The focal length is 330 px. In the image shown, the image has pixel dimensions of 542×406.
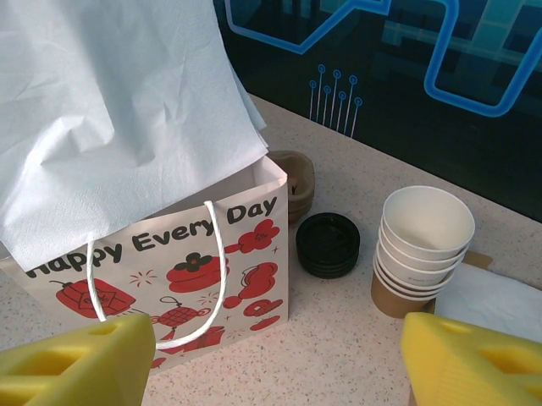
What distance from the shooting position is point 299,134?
2.381 ft

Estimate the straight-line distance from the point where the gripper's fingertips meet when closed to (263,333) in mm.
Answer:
372

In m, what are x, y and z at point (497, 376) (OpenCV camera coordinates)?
(0.040, 0.030, 0.058)

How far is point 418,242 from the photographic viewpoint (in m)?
0.389

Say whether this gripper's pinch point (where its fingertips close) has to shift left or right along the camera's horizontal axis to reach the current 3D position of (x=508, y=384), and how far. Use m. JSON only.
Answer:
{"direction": "right", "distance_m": 0.039}

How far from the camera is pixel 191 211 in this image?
23.8cm

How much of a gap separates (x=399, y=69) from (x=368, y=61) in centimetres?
5.9

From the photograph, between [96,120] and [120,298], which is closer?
[96,120]

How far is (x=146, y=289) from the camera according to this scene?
28.1 centimetres

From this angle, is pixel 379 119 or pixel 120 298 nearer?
pixel 120 298

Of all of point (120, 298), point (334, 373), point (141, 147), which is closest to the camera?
point (141, 147)

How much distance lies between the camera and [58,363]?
7.1 centimetres

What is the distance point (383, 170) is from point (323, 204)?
0.148 meters

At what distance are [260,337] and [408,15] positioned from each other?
52.1 centimetres

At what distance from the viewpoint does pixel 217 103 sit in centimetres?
25.5

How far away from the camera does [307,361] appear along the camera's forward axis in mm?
415

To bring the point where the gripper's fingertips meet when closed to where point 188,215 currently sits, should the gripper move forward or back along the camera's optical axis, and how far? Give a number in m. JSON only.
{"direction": "forward", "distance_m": 0.146}

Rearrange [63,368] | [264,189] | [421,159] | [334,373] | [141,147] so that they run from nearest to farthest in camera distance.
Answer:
[63,368]
[141,147]
[264,189]
[334,373]
[421,159]

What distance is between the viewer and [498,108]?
492 millimetres

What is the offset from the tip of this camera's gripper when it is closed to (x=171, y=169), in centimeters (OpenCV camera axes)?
(-7.5, -6.2, 15.0)

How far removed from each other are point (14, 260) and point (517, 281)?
1.823 feet

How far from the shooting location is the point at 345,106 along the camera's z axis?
26.66 inches

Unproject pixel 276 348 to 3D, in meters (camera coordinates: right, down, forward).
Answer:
(0.005, 0.183, 0.427)

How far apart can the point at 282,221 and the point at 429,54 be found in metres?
0.412

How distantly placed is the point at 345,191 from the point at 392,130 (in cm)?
15.5

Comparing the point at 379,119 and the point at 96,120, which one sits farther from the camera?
the point at 379,119

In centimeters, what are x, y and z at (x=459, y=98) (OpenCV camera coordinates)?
(29.6, -17.1, 52.0)
